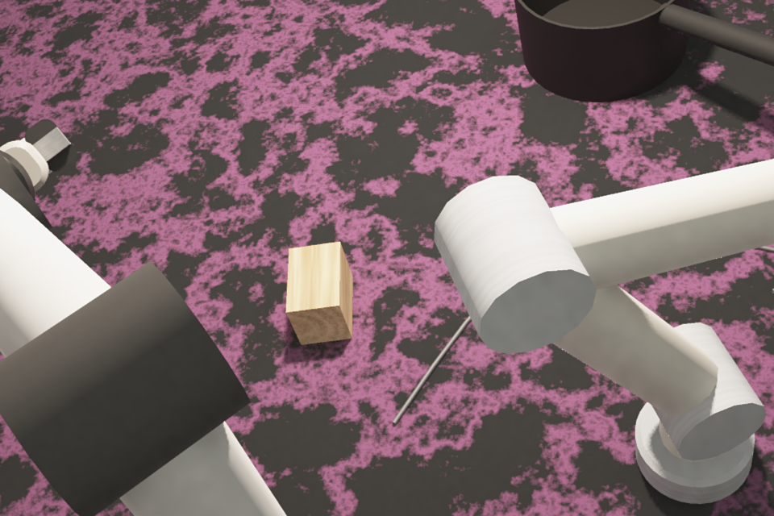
How far does the block at (319, 293) lie from the point of view of this shot?
a) 51 inches b) 35 inches c) 24 inches

b) 35 inches

How far does the point at (727, 364) lie from the point of view of this shot?
a) 28 inches b) 19 inches

a) 28 inches

How far does the point at (94, 366) lie from the point of view of this shot?
a) 30 inches b) 14 inches

b) 14 inches

How far does the point at (98, 451) lie from the point of view of this shot?
a) 14 inches b) 7 inches c) 30 inches d) 3 inches

a) 14 inches

How far does the point at (694, 477) lie from the point of view of this shot?
a) 29 inches b) 46 inches

a) 29 inches

How far does the point at (686, 438) lie from the point of view of this shot?
a) 27 inches b) 54 inches

a) 27 inches

The point at (425, 107) — depth?
a) 43 inches b) 13 inches c) 24 inches d) 77 inches

a) 43 inches

what is distance between the block at (319, 293) and the point at (686, 438)
a) 62 inches b) 6 inches c) 29 inches d) 13 inches

d) 13 inches

